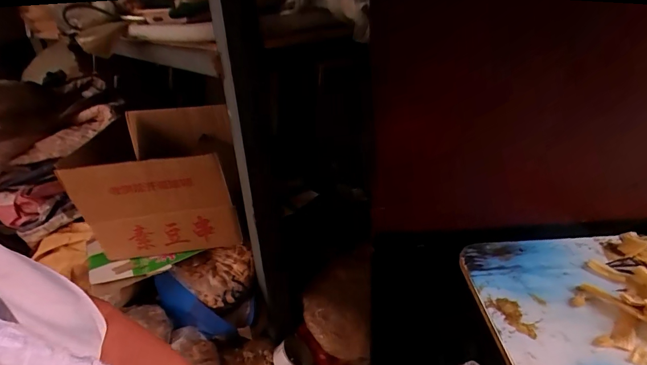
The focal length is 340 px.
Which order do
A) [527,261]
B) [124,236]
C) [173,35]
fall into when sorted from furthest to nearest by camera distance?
[124,236]
[173,35]
[527,261]

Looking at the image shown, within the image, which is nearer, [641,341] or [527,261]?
[641,341]

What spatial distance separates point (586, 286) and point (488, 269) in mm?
107

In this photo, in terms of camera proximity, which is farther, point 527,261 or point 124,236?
point 124,236

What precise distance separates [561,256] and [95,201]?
76.8 cm

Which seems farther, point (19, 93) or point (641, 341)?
point (19, 93)

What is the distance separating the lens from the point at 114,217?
66.7 cm

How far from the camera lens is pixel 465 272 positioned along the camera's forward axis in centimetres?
45.8

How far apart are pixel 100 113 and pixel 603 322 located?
1.210 metres

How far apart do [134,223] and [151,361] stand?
447 mm

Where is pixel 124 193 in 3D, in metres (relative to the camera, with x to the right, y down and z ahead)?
(-0.370, 0.021, 0.640)

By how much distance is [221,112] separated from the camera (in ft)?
2.701

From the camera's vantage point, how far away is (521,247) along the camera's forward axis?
47.6 cm

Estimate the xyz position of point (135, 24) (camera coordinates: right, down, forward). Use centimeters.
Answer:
(-37.1, -31.2, 68.1)

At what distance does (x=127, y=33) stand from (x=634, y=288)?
94.7cm

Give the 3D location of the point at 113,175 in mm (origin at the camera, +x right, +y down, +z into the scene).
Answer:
(-376, -12, 617)

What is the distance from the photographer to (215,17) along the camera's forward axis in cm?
48.8

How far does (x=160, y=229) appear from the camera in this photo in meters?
0.696

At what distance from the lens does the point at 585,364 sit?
1.108 feet

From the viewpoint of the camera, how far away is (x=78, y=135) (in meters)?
0.919

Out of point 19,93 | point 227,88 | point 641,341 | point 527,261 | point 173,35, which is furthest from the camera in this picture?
point 19,93

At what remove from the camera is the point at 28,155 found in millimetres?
860

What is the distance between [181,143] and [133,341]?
60.8cm
